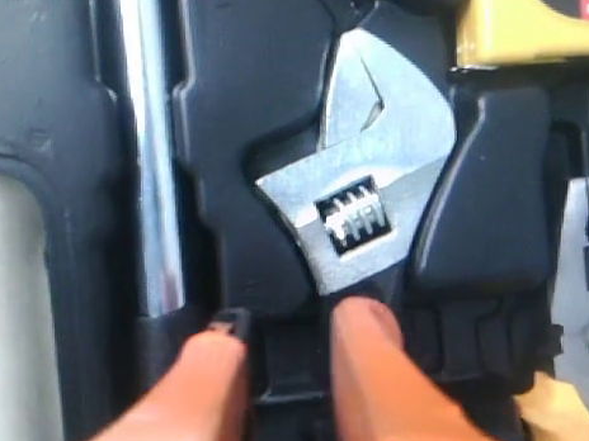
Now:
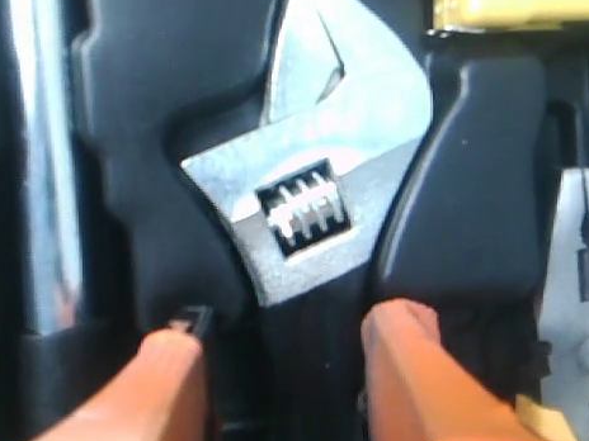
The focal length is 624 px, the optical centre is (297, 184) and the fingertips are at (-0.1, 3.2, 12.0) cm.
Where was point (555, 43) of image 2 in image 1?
[558, 75]
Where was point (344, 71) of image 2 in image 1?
[383, 104]
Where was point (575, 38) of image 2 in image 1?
[577, 69]
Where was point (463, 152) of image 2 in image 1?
[483, 167]
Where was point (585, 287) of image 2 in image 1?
out of view
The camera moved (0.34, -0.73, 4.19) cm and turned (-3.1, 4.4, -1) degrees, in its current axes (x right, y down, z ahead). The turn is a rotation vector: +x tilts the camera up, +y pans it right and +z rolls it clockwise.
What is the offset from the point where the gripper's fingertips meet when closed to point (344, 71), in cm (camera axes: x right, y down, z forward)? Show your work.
Match in image 1: (383, 104)
Lens distortion: small
With the camera's turn undone = (383, 104) rotated by (3.1, -4.4, 1) degrees = (337, 71)
Parallax in x = 337 - 344 = -7 px, too small to triangulate
Estimated depth ~ 11.6 cm
Right of the camera = (x - centre x) * depth / focal length = (344 - 297) * 11.6 / 624 = 0.9 cm
Down from the camera = (y - centre y) * depth / focal length = (71 - 184) * 11.6 / 624 = -2.1 cm
Offset = (right, down, depth) - fingertips = (0.9, -2.1, 11.6) - (-0.1, 3.2, 12.0) = (1.0, -5.3, -0.4) cm
Between the fingers? no
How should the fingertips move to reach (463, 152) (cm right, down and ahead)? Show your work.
Match in image 1: (483, 167)
Lens distortion: small
With the camera's turn undone = (483, 167) rotated by (3.1, -4.4, 1) degrees = (433, 137)
Parallax in x = 433 - 463 = -30 px
Pixels from centre = 433 - 297 = 136 px
Depth = (focal length * move right - pixels from centre * move ahead) / parallax = (624 * 0.34 - 136 * 4.19) / (-30) = (212.16 - 569.84) / (-30) = -357.68 / (-30) = 11.9 cm
Right of the camera = (x - centre x) * depth / focal length = (463 - 297) * 11.9 / 624 = 3.2 cm
Down from the camera = (y - centre y) * depth / focal length = (152 - 184) * 11.9 / 624 = -0.6 cm
Offset = (right, down, depth) - fingertips = (3.2, -0.6, 11.9) - (-0.1, 3.2, 12.0) = (3.3, -3.8, -0.1) cm
Between the fingers? no
